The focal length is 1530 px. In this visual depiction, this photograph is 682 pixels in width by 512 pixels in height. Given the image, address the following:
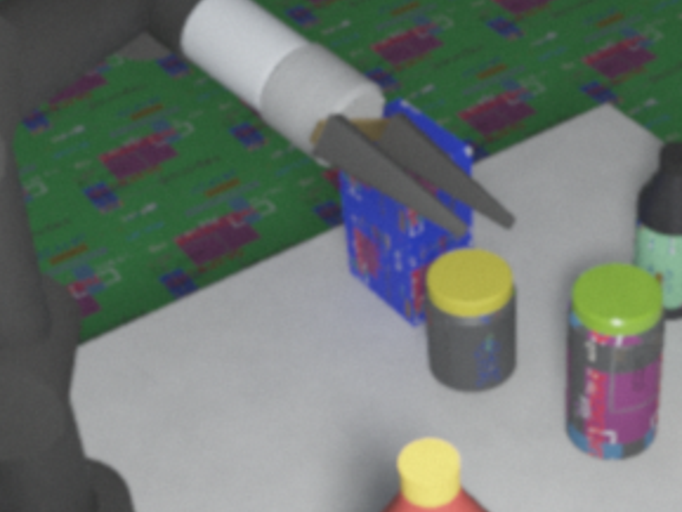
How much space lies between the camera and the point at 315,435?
3.939 ft

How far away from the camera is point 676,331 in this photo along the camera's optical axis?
1256mm

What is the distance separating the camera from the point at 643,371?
1.091 m

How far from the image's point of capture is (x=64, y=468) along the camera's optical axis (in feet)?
3.468

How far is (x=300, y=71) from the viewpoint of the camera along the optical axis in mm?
994

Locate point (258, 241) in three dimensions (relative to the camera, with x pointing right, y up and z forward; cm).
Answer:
(-13.2, 2.3, 246.9)

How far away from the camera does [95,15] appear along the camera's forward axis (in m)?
0.976

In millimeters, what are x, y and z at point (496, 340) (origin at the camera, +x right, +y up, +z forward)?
(121, -66, 1183)

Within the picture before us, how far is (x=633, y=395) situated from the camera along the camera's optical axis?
110.4 cm

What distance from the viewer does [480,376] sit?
1202mm

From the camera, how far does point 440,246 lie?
1.250m

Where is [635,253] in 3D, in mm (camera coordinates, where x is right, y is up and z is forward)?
(244, 2, 1251)
